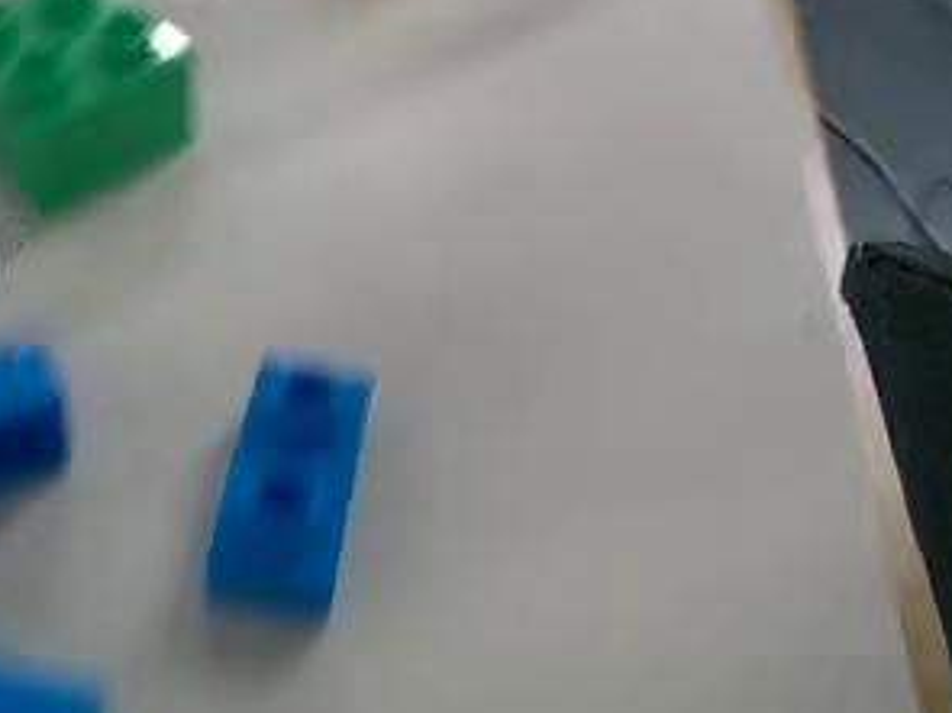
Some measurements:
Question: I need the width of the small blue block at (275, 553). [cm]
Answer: 1.6

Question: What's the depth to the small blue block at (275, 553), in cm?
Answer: 14.9

